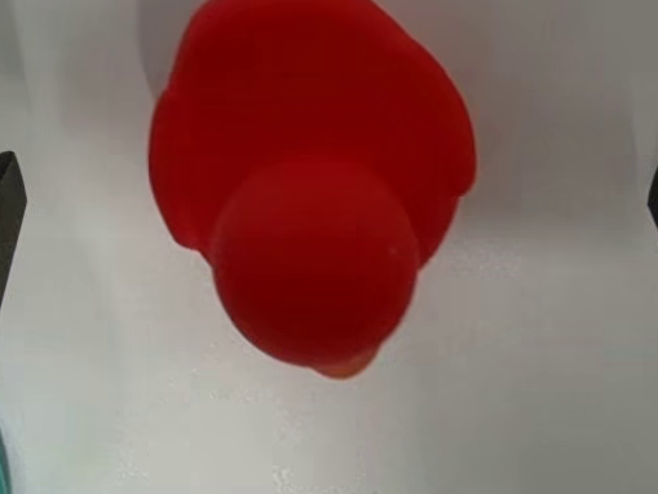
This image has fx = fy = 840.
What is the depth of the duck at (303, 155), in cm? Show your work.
Real size ≈ 4.5 cm
Edges: (223, 309), (381, 6)
Apparent size = √((381 − 223)² + (309 − 6)²) = 342 px
Depth = focal length × real size / apparent size = 840 × 4.5 / 342 = 11.1 cm
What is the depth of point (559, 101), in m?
0.131
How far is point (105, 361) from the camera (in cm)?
15.4
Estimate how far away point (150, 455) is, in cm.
16.0
